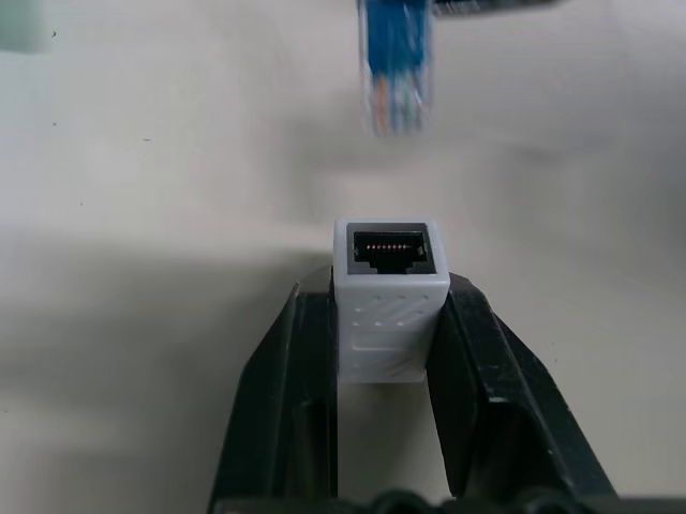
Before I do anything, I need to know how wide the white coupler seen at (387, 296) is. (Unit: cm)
2.0
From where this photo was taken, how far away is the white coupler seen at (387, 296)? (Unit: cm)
7.6
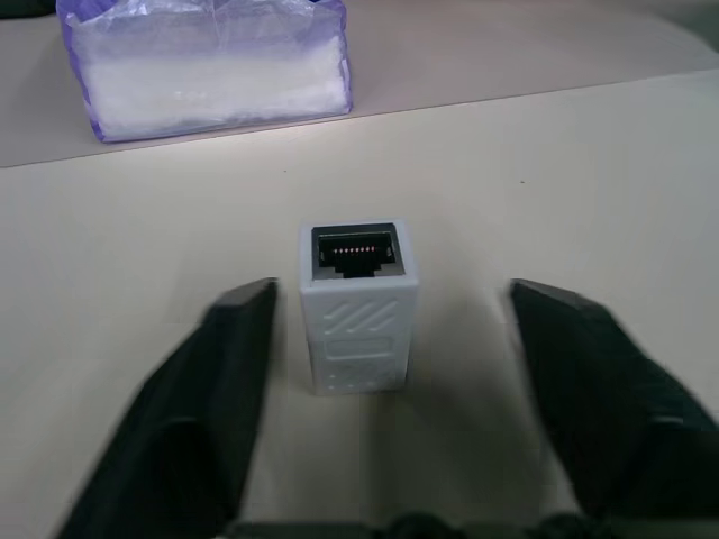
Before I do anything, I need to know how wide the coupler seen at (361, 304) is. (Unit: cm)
2.1
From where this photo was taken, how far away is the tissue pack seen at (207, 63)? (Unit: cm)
15.2
